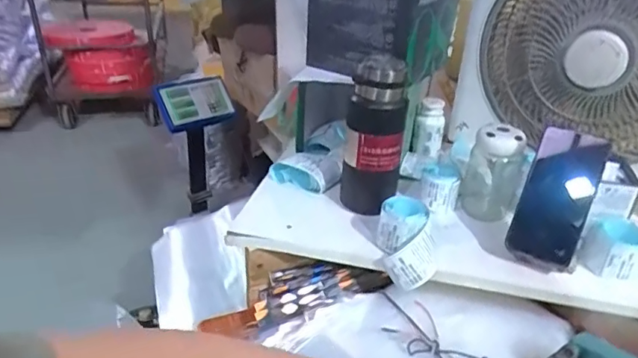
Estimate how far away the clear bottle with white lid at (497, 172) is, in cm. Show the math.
Edge pixels: (508, 124), (478, 220)
True span ≈ 14.4 cm
Span in the image = sqrt((508 - 478)^2 + (220 - 124)^2) = 101 px
Focal length ≈ 510 px
Depth = focal length * true span / span in the image = 510 * 14.4 / 101 = 72.7 cm
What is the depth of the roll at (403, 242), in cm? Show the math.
Edge pixels: (397, 193), (411, 289)
True span ≈ 12.4 cm
Span in the image = sqrt((411 - 397)^2 + (289 - 193)^2) = 97 px
Depth = focal length * true span / span in the image = 510 * 12.4 / 97 = 65.2 cm
